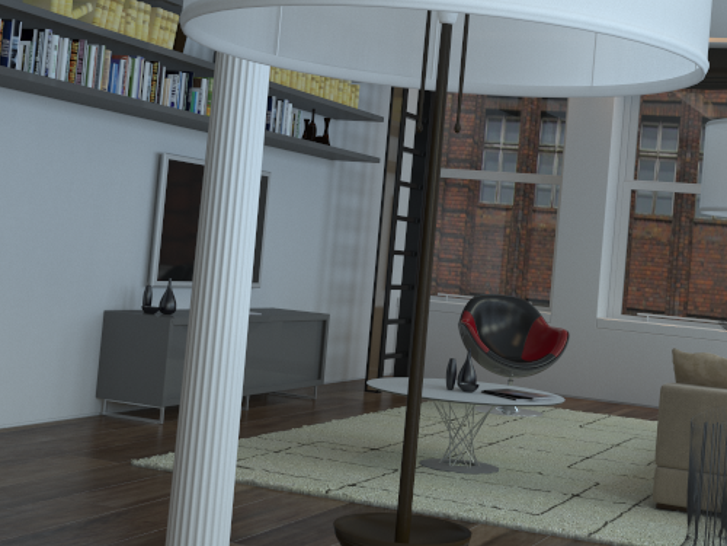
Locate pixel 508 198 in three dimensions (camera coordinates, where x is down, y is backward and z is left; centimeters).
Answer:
(-65, -1131, -128)

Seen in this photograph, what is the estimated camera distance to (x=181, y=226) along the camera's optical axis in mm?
8105

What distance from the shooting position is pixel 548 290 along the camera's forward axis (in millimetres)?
11133

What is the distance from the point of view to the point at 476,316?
9.38m

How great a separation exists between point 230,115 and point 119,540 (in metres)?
1.66

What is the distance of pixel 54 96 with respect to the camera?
6899 millimetres

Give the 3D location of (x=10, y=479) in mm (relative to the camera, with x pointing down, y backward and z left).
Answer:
(858, -5583, 1467)

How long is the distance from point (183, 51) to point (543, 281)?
14.3 ft

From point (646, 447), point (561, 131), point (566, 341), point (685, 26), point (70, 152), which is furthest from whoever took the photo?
point (561, 131)

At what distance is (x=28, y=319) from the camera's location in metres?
7.00

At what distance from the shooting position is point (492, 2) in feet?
4.48

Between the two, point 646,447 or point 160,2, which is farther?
point 646,447

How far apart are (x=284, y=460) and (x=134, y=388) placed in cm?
142

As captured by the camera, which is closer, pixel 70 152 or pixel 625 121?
pixel 70 152

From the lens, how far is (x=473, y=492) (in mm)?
5954

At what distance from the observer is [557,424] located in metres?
8.69

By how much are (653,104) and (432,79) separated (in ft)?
29.9

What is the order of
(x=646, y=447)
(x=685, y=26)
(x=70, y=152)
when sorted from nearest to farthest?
(x=685, y=26) → (x=70, y=152) → (x=646, y=447)

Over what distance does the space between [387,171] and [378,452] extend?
11.3ft

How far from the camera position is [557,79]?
200 cm

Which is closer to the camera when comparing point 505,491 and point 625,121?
point 505,491

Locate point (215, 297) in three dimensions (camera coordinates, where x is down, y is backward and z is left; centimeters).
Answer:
(7, -390, 44)

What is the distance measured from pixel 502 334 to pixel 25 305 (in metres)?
3.78
